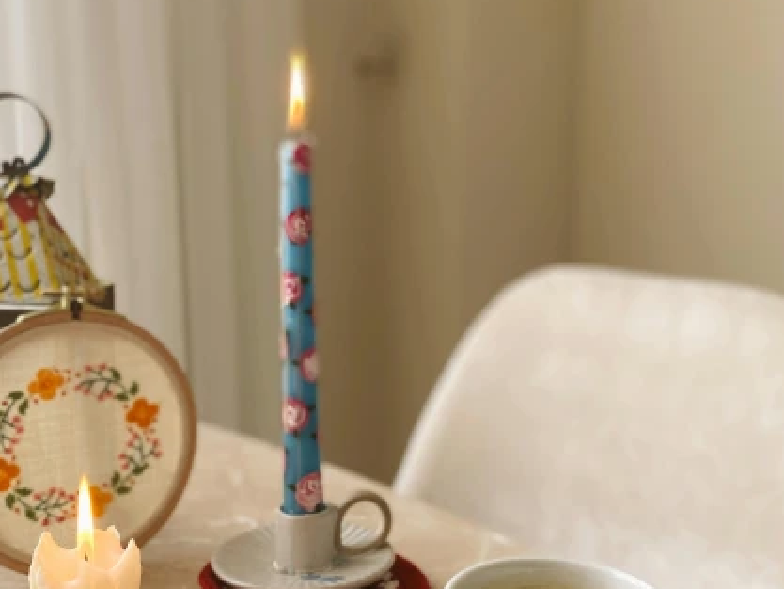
### What's the range from the camera to the embroidery hoop?
The camera is 102 cm from the embroidery hoop.

### wondering how long the lit taper candle @ <299, 307> is
Around 22 cm long.

